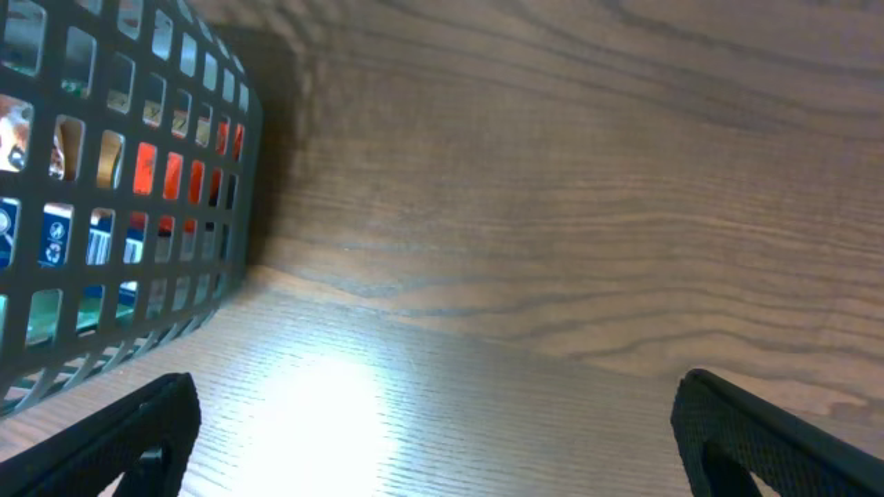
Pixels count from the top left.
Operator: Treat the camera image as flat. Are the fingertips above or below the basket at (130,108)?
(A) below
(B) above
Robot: (A) below
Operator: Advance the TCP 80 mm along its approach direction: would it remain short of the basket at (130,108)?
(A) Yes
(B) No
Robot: (A) Yes
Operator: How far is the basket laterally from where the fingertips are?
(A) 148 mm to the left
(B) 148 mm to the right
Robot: (A) 148 mm to the left
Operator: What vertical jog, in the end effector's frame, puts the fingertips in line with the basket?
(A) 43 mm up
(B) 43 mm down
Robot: (A) 43 mm up
